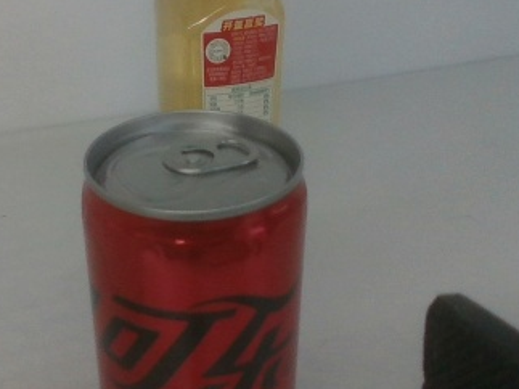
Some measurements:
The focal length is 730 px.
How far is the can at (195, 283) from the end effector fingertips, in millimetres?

About 46 millimetres straight-line.

